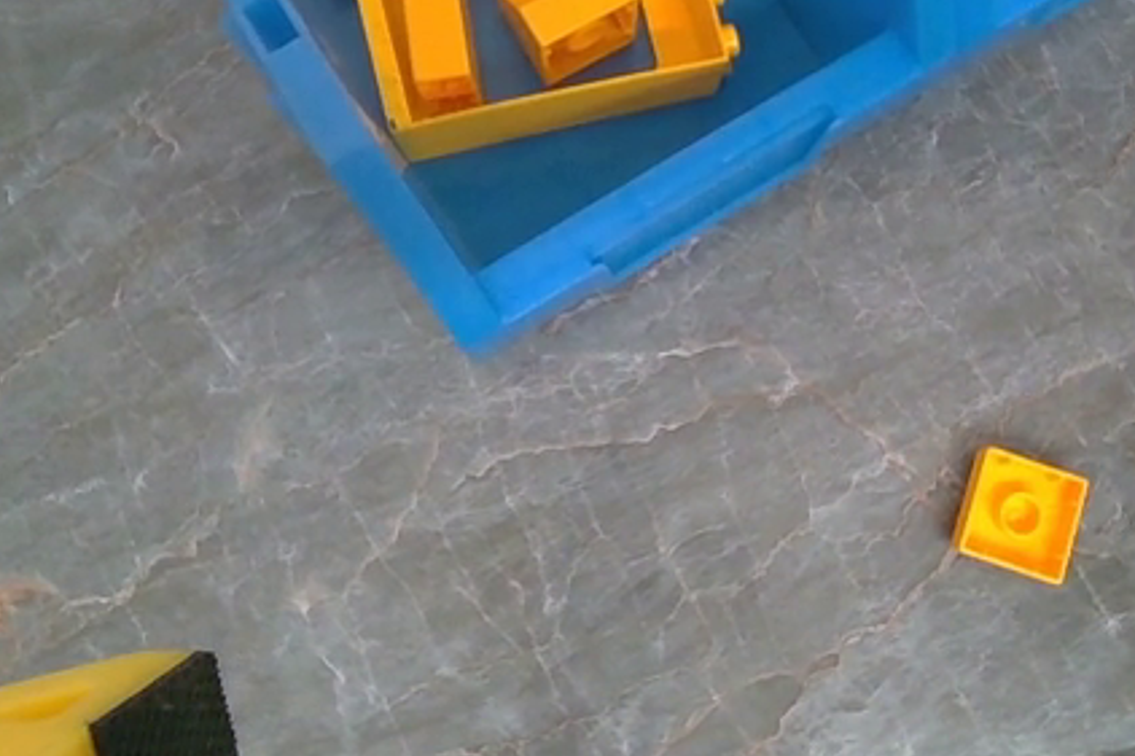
### I'm wondering whether the small orange square at [1020, 512] is less wide than 1.4 cm.
No

